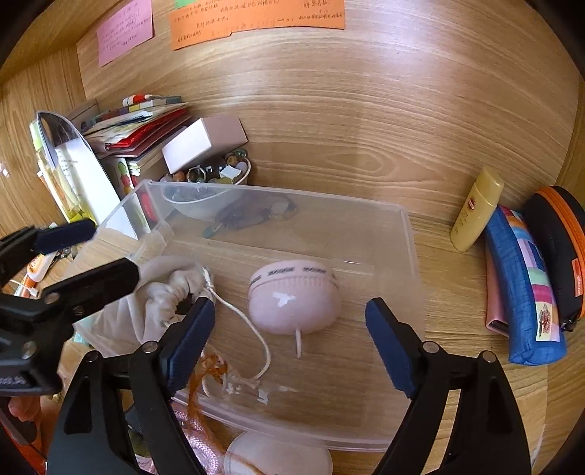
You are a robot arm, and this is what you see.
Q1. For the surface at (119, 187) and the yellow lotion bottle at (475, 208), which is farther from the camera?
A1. surface at (119, 187)

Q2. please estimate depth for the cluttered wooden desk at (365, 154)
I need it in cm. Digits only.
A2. 22.9

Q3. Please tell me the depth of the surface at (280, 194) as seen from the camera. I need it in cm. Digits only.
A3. 17.6

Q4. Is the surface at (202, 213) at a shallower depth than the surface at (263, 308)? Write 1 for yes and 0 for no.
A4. 0

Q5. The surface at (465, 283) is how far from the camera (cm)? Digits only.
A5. 18.8

